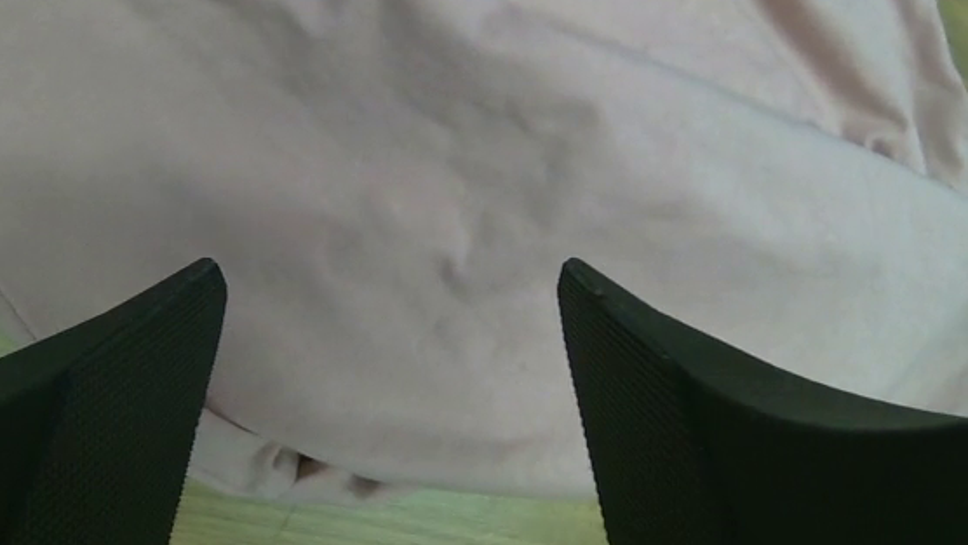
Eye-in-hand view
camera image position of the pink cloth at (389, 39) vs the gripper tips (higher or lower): Higher.
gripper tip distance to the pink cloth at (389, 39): 10.0 cm.
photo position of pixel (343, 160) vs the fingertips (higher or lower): Higher.
